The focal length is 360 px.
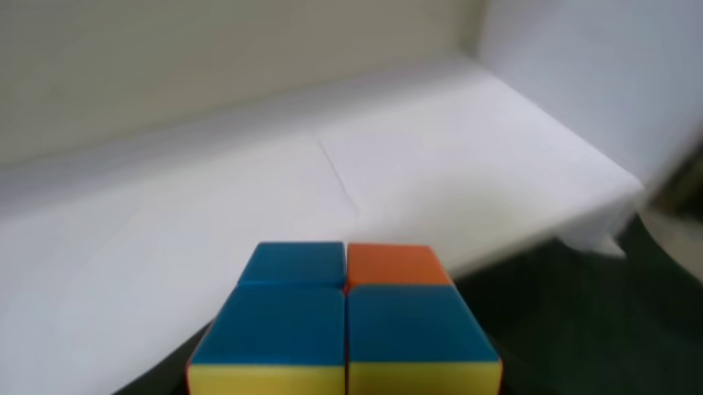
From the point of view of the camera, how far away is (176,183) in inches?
10.93

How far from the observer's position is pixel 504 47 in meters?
0.374

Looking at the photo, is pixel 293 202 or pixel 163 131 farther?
pixel 163 131

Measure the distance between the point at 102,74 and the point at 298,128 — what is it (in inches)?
6.58

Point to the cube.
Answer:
[346,318]

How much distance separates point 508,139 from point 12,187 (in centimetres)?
40.8

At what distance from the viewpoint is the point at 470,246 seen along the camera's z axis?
23.9cm

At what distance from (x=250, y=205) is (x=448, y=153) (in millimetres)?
163

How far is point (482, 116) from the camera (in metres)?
0.326

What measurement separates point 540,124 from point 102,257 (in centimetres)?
36.0

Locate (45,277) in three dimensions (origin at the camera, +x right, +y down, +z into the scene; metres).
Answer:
(-0.198, 0.049, 0.230)

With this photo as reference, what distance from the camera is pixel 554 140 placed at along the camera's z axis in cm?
30.3

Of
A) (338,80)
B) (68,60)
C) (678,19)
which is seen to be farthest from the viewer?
(338,80)

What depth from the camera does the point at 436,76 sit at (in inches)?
14.15

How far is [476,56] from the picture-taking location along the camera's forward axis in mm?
387

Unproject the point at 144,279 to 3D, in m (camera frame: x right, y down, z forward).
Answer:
(-0.131, 0.049, 0.226)

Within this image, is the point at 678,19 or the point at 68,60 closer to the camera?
the point at 678,19

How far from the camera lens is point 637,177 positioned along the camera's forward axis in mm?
282
